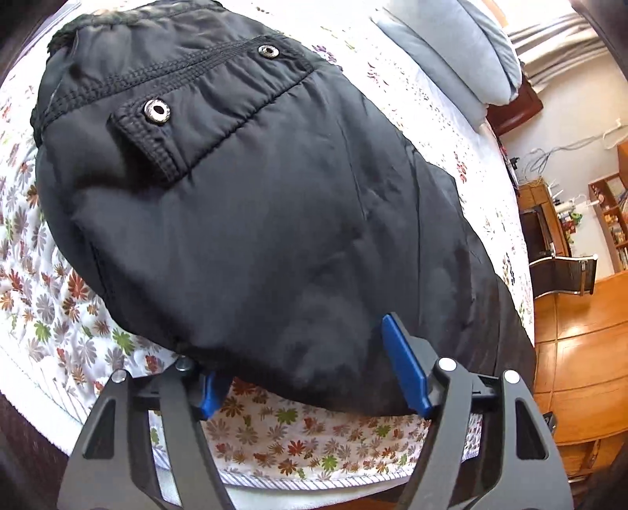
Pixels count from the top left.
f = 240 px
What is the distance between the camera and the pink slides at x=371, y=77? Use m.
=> not found
From the camera's point of view, which is nearer: pixel x=187, y=188 or pixel x=358, y=253?
=> pixel x=187, y=188
